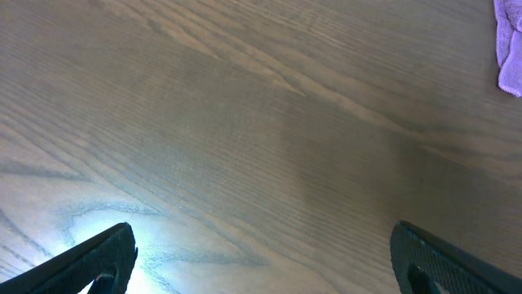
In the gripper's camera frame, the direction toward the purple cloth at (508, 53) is up.
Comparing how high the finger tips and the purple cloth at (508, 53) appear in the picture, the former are lower.
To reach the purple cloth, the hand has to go right.
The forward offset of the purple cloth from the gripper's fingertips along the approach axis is 27 cm.
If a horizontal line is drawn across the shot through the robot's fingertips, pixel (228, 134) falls above it.
